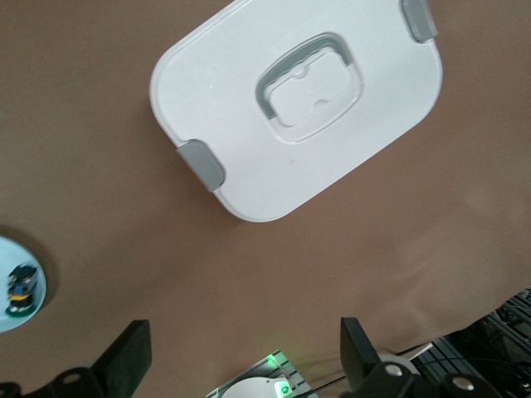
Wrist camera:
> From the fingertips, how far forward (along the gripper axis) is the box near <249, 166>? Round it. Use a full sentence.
The axial distance from the jaws to the box near <249, 166> is 24 centimetres.
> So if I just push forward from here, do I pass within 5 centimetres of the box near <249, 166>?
no
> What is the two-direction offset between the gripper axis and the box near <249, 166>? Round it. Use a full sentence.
Aligning the claw with the box near <249, 166> in the tool frame takes 1 centimetre to the left and 9 centimetres up.
